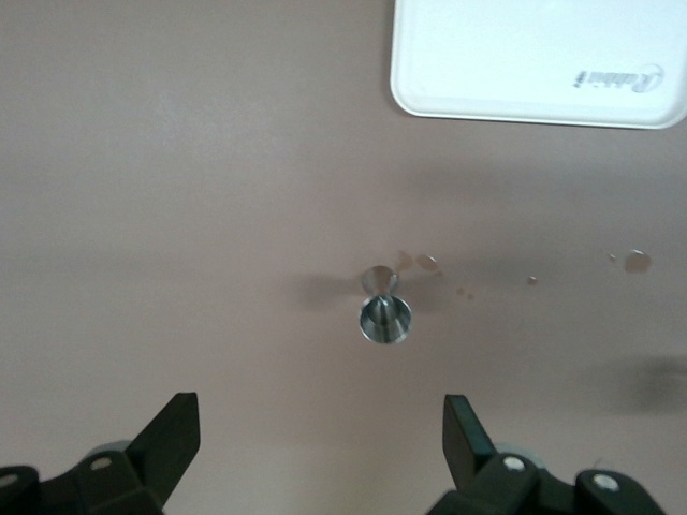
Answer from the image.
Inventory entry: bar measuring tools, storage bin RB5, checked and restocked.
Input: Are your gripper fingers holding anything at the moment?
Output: No, they're empty.
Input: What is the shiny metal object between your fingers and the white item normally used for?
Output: Measuring liquids for drinks.
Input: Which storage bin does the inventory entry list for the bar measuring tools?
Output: The entry lists storage bin RB5.
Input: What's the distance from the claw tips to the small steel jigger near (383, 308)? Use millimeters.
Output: 209
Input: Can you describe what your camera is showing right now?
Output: A shiny metal jigger stands on a pale surface with several drops of liquid near it, a white plastic item with a logo is at the top right, and two black gripper fingers reach in from the bottom.
